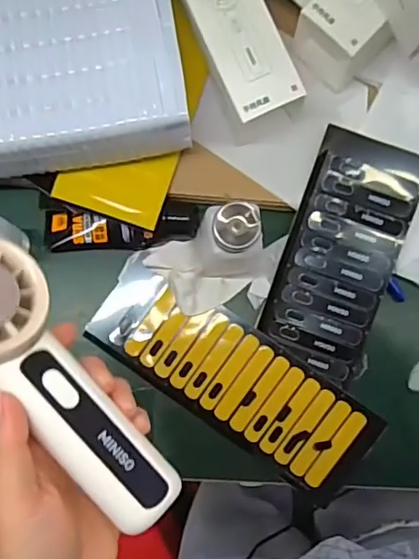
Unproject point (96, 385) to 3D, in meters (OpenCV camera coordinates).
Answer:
(-0.055, 0.052, 0.256)

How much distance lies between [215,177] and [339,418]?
0.28 metres

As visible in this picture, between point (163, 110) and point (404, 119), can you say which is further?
point (404, 119)

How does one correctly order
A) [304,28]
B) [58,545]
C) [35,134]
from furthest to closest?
1. [304,28]
2. [35,134]
3. [58,545]

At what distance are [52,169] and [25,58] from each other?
0.10 metres

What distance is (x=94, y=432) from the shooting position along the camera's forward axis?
9.43 inches

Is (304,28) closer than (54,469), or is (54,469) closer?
(54,469)

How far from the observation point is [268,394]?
0.55 meters

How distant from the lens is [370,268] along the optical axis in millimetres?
551

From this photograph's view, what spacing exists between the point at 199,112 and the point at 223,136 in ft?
0.11

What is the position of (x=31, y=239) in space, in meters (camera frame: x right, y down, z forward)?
(-0.186, -0.039, 0.567)

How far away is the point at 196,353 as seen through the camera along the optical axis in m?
0.56

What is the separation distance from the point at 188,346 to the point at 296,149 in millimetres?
229

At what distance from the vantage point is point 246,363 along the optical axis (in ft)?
1.83

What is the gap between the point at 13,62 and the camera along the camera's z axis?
49.3 centimetres

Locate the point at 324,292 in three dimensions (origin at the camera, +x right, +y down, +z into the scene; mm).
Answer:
(119, 15, 556)

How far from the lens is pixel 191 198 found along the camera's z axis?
558 mm

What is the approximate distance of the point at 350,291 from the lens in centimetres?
55.3

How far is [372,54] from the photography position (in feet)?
1.85

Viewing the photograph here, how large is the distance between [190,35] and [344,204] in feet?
0.73

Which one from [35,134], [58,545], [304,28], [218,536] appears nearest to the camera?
[58,545]

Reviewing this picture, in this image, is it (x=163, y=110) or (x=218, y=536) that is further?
(x=218, y=536)

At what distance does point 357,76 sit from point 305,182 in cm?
11.6
